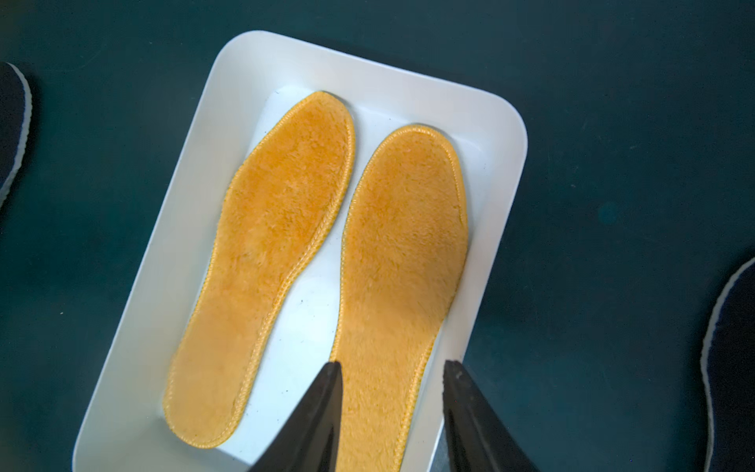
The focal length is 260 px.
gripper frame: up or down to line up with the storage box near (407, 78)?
up
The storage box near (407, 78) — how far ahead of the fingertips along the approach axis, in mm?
approximately 114 millimetres
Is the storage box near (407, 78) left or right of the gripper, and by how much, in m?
0.014 metres right
